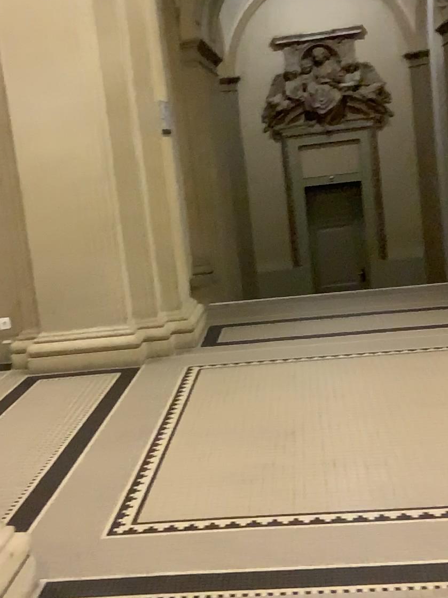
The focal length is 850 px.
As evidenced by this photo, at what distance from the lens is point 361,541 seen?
10.1 ft

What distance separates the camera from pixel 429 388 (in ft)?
15.4

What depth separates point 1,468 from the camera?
4.13 metres

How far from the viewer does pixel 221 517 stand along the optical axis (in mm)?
3393

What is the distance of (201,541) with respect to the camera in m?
3.21

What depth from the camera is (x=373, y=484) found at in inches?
139

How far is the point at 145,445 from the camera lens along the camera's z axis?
429 cm

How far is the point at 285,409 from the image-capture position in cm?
465
